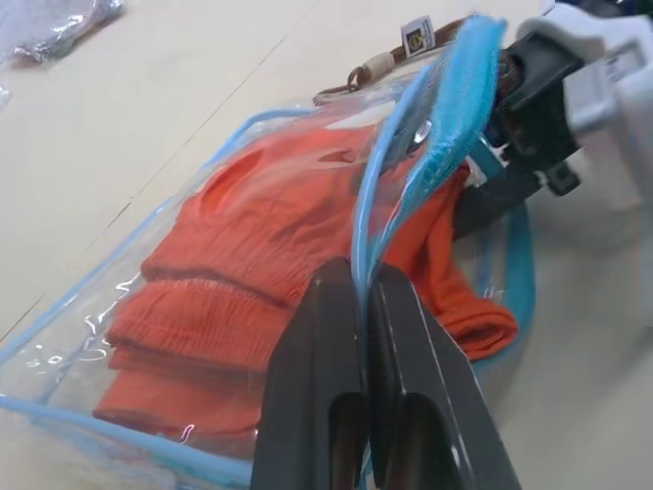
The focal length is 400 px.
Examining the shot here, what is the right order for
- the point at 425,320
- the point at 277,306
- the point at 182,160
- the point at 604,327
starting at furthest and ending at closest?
the point at 182,160
the point at 604,327
the point at 277,306
the point at 425,320

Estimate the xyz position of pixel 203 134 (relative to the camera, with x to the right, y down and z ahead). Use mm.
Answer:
(-113, -104, 371)

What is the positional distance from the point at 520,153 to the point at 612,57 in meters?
0.051

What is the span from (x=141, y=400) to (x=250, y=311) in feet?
0.174

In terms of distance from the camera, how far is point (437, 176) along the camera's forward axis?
0.309 feet

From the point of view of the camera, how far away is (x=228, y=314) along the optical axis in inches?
5.13

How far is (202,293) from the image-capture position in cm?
13.4

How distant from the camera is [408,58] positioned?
325mm

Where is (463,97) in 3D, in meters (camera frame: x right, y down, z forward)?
(0.035, -0.038, 0.102)

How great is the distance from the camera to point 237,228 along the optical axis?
14.2 centimetres

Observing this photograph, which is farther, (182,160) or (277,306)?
(182,160)

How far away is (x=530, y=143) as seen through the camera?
0.171 metres

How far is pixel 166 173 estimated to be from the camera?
1.121 ft

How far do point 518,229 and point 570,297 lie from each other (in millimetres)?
46

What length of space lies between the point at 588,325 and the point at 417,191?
0.462 ft

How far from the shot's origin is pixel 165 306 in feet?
0.450

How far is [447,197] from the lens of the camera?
0.596ft

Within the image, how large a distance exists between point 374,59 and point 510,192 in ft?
0.621

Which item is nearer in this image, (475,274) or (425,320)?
(425,320)

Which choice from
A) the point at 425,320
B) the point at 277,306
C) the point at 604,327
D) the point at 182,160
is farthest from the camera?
the point at 182,160

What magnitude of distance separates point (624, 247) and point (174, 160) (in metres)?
0.331

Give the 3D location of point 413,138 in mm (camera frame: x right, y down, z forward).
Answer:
(22, -28, 102)

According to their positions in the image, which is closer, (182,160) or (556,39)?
(556,39)
